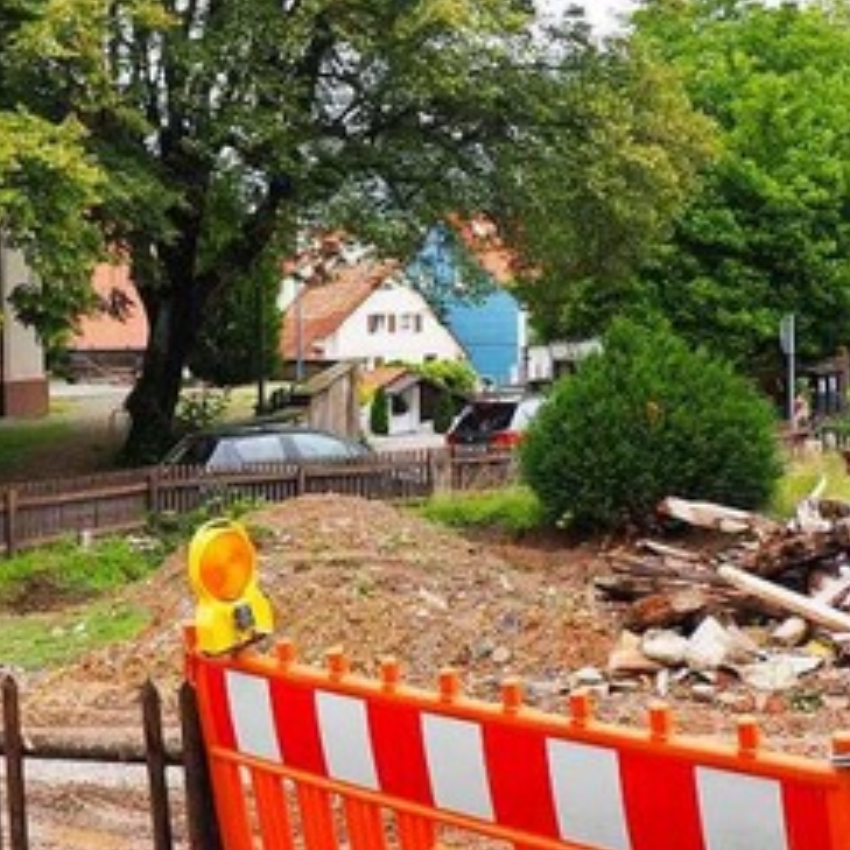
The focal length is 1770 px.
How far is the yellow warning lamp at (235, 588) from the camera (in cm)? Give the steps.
Endpoints: (208, 523), (239, 651)
Real span ≈ 37.0 cm
Apparent span = √((239 - 208)² + (651 - 523)²) = 132 px
Depth = focal length × real span / apparent span = 1770 × 37.0 / 132 = 496.1 cm
